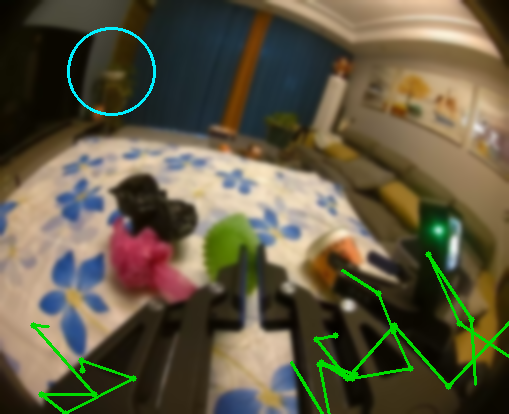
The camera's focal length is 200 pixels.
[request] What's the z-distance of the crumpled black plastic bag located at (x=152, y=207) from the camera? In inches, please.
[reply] 6.8 inches
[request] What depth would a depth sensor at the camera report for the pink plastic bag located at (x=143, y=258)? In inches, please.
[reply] 5.4 inches
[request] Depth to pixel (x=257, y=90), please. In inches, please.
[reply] 107.0 inches
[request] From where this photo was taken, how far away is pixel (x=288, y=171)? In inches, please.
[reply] 23.1 inches
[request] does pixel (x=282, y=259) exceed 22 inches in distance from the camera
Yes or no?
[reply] no
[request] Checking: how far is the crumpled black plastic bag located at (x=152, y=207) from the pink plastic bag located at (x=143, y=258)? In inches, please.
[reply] 2.2 inches
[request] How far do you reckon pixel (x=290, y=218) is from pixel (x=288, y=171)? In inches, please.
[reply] 10.5 inches
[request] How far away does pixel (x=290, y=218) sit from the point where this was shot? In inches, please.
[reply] 13.9 inches
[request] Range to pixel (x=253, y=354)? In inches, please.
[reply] 5.3 inches
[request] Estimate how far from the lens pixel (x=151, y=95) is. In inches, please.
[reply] 94.4 inches
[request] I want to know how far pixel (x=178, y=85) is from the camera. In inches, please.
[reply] 95.9 inches
